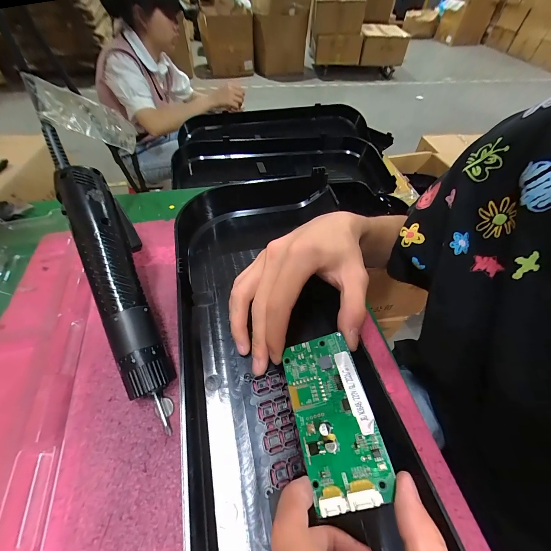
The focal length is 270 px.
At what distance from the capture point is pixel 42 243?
302 mm

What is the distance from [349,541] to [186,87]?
1614 mm

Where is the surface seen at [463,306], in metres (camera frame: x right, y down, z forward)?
(0.192, 0.032, 0.272)

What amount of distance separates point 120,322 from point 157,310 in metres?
0.057

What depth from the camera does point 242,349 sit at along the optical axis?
0.708ft

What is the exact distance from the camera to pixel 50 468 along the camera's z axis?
0.175 metres

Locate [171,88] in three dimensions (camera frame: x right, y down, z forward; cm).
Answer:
(-49.9, -89.6, 127.0)

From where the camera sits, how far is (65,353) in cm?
22.3

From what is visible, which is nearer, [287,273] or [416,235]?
[287,273]

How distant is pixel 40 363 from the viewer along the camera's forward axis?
0.711ft

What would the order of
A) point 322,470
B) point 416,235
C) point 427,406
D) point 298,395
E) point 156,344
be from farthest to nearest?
point 427,406
point 416,235
point 156,344
point 298,395
point 322,470

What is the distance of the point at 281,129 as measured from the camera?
749mm

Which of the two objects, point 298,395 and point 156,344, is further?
point 156,344

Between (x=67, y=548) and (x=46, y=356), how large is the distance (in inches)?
5.22

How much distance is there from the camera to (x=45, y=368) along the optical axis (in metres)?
0.214

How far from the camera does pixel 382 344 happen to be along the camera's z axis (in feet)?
0.770

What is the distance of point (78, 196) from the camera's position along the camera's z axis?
8.49 inches

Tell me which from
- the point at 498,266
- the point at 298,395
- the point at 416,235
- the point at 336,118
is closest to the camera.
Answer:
the point at 298,395

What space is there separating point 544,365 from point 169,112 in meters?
1.279

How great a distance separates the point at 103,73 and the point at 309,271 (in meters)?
1.254

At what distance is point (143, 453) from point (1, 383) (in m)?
0.130

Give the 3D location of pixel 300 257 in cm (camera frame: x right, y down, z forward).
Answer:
(1.9, -1.3, 19.3)
